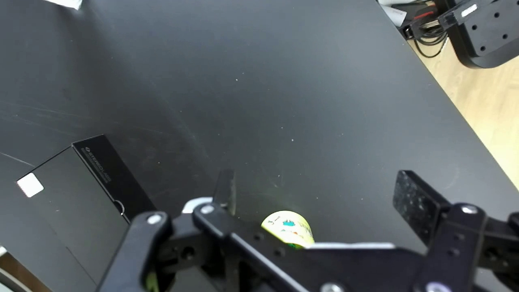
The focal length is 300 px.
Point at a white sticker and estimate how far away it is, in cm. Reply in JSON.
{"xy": [30, 185], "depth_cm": 39.2}
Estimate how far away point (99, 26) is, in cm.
42.7
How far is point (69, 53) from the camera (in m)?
0.43
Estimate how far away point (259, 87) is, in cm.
43.7
